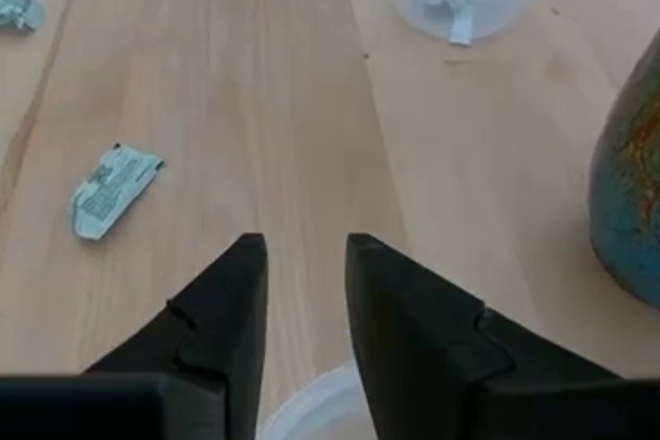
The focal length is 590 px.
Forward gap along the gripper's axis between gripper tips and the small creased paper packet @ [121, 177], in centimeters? The small creased paper packet @ [121, 177] is 16.6 cm ahead.
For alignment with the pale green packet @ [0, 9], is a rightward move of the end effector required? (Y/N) N.
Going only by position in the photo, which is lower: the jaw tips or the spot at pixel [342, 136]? The jaw tips are lower in the photo.
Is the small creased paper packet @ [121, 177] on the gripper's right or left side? Confirmed: left.
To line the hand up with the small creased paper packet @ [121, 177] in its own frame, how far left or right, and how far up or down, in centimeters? To center the small creased paper packet @ [121, 177] on the tool axis, the gripper moves 7.1 cm to the left and 5.3 cm down.
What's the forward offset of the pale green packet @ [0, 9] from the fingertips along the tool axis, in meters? Approximately 0.284 m.
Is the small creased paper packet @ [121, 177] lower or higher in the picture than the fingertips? In the picture, the small creased paper packet @ [121, 177] appears higher than the fingertips.
